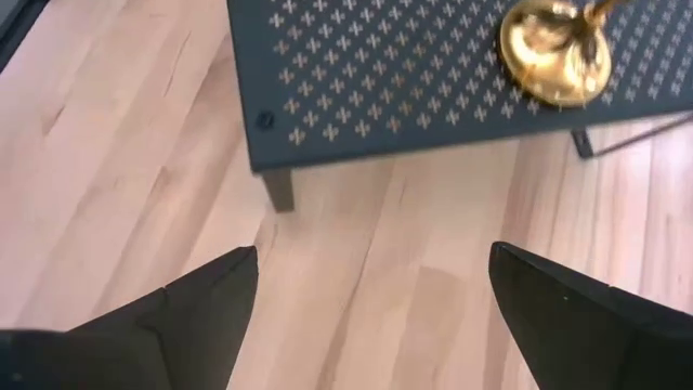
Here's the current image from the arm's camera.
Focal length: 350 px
<question>If the gripper moves 0.2 m in the direction it points, is it still short of the candle stick holder at (554, 47), or not?</question>
<answer>No</answer>
<question>According to the camera on the gripper, do we move up or down to point at the candle stick holder at (554, 47)?</question>
<answer>up</answer>
<question>Left of the end effector or right of it, where's the candle stick holder at (554, 47)?</question>
<answer>right</answer>
